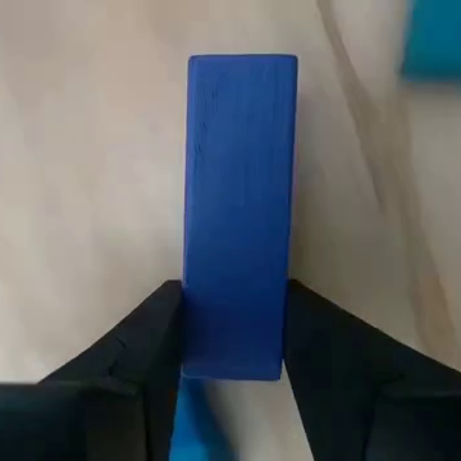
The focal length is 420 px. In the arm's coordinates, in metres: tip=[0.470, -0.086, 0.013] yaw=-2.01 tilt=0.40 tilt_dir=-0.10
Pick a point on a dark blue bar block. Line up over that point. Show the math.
Dark blue bar block: pixel (241, 85)
Going straight down, the gripper lands at: (229, 307)
Gap right in the picture ~ 0.004 m
Gap up in the picture ~ 0.052 m
Picture right, in the arm's axes = (cos(yaw), sin(yaw)) = (cos(-2.01), sin(-2.01)) = (-0.425, -0.905)
Picture up, in the arm's axes = (-sin(yaw), cos(yaw)) = (0.905, -0.425)
Move = gap right * picture right + gap up * picture up = 0.004 * (-0.425, -0.905) + 0.052 * (0.905, -0.425) = (0.045, -0.026) m
Target = tip + move = (0.470, -0.086) + (0.045, -0.026) = (0.515, -0.112) m
Distance to move = sqrt(0.045**2 + (-0.026)**2) = 0.052 m
Already lined up (within 0.02 m)? 0.052 >= 0.02, so no
